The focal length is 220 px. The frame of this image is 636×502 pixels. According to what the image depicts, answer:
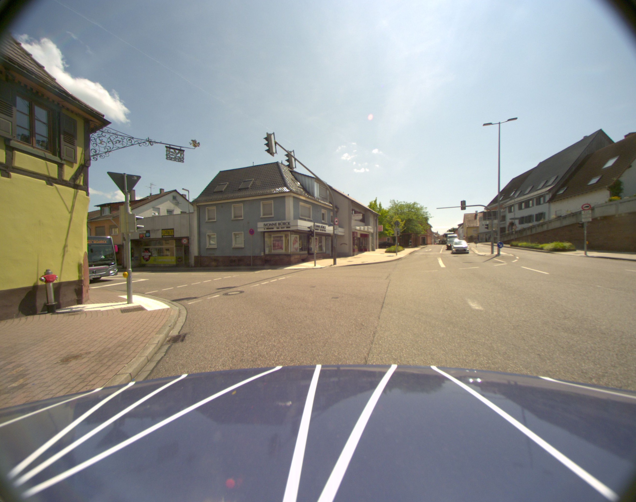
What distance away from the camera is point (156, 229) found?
2559 cm

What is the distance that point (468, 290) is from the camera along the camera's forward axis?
7.68 meters

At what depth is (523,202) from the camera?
43.4 metres

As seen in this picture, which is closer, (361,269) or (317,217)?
(361,269)

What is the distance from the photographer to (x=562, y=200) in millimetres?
33574

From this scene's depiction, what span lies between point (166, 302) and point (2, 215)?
449 cm

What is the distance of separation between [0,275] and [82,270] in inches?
77.0

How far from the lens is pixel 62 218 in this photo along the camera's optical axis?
6764 mm

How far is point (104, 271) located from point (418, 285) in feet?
60.5

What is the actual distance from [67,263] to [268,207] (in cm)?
1460

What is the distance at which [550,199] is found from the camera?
117 feet

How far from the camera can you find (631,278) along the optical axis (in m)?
8.70

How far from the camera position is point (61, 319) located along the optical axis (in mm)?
6153

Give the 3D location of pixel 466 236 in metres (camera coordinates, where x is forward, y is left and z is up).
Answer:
(76.10, -50.03, 5.67)

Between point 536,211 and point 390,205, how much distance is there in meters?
25.0

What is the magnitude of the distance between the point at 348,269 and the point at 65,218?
44.5 feet

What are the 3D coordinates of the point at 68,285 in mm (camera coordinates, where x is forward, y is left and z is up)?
(6908, 7756, -990)

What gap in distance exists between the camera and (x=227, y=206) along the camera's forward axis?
859 inches

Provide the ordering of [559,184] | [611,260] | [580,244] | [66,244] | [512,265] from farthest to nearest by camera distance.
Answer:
[559,184], [580,244], [611,260], [512,265], [66,244]

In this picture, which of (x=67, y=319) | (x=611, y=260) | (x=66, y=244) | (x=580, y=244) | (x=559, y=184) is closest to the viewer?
(x=67, y=319)

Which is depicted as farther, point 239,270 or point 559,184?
point 559,184

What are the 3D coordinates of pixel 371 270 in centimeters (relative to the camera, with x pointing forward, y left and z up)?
(1491, -351, -112)
